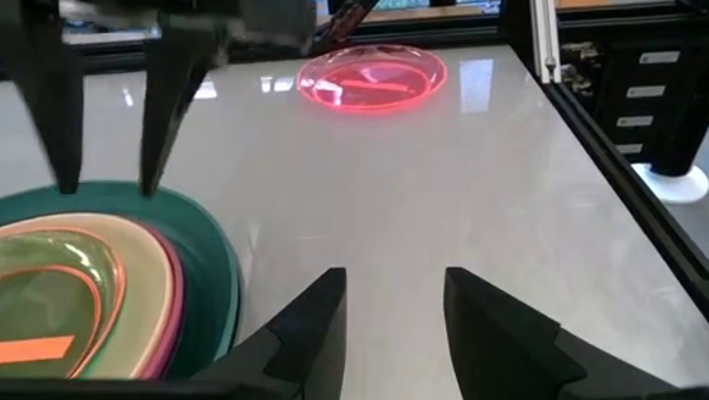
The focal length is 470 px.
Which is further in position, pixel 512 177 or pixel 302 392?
pixel 512 177

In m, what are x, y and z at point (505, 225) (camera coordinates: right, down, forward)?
(0.101, 0.017, 0.313)

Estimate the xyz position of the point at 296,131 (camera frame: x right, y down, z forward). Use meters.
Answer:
(-0.053, -0.063, 0.430)

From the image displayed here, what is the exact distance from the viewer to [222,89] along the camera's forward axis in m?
0.51

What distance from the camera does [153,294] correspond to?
0.22 metres

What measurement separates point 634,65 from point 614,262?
390 mm

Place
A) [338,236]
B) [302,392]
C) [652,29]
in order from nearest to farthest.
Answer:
[302,392], [338,236], [652,29]

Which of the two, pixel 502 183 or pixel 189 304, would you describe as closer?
pixel 189 304

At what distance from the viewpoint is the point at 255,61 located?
0.57 m

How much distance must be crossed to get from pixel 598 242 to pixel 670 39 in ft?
1.30

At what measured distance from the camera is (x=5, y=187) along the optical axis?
38.9cm

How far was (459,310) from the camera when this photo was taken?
0.303ft

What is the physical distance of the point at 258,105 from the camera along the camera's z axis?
477mm

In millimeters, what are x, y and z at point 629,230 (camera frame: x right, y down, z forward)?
(178, 20, 301)

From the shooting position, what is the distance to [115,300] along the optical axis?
0.741ft

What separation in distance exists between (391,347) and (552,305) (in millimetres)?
94

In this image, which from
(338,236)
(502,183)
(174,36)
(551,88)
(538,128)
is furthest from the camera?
(551,88)

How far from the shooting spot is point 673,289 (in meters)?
0.26

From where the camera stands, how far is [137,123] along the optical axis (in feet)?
1.53

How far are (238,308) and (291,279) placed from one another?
2.41 inches

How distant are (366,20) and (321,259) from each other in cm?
42.2

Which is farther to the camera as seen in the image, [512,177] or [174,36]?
[512,177]

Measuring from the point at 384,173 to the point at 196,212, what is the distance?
0.492ft
